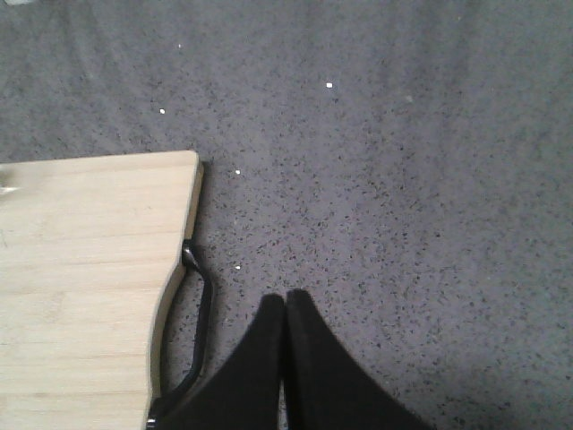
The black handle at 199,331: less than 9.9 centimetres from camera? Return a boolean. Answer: False
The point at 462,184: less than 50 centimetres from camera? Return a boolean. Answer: True
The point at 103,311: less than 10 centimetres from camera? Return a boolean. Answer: False
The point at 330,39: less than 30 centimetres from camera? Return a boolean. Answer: False
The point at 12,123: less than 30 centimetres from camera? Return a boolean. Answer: False
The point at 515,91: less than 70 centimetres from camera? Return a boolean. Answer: True
